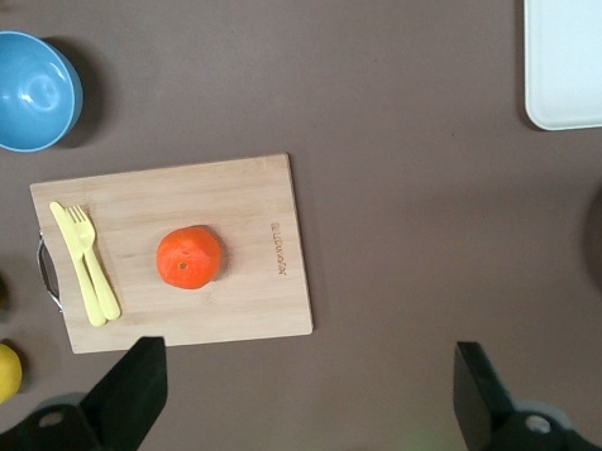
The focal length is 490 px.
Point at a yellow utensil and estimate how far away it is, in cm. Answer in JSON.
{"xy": [98, 320], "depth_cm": 63.8}
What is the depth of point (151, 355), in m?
0.139
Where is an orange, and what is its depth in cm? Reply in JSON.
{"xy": [190, 253], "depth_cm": 56.3}
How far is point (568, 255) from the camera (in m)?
0.619
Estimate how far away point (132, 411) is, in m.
0.127
